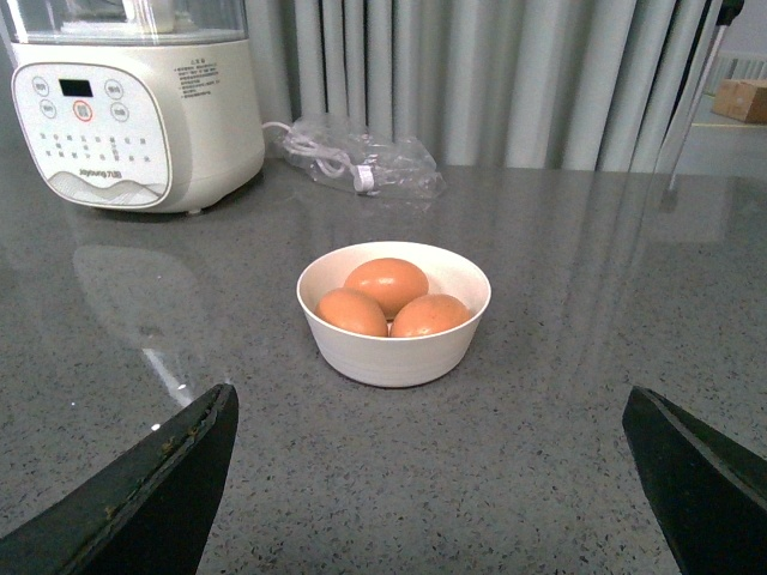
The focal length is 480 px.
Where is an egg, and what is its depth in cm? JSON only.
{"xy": [429, 314], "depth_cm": 27.0}
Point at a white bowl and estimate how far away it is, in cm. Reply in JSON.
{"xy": [385, 362], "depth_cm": 26.1}
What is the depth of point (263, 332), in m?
0.33
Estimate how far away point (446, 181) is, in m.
0.64
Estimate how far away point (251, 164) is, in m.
0.56
